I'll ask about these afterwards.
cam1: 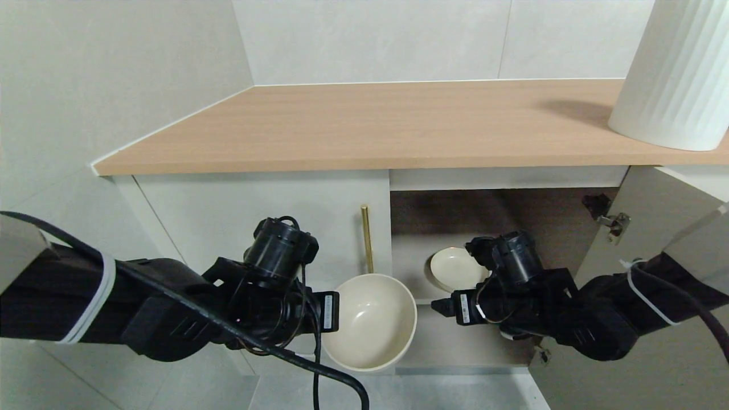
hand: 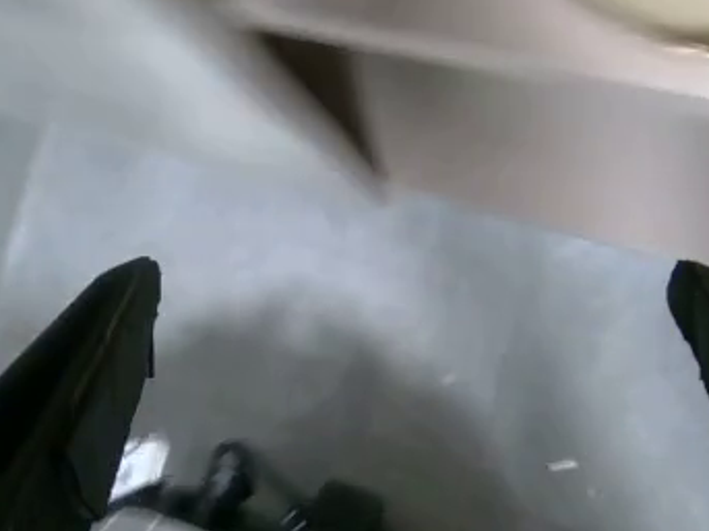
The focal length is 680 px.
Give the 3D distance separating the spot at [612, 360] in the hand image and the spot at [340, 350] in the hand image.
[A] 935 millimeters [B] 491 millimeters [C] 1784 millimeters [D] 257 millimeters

D

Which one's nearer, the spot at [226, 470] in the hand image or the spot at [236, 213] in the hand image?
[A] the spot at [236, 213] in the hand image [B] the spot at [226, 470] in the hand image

B

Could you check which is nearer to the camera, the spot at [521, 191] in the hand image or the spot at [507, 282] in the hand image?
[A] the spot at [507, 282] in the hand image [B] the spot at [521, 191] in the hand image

B

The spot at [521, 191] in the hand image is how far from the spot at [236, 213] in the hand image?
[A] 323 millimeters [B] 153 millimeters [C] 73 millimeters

A

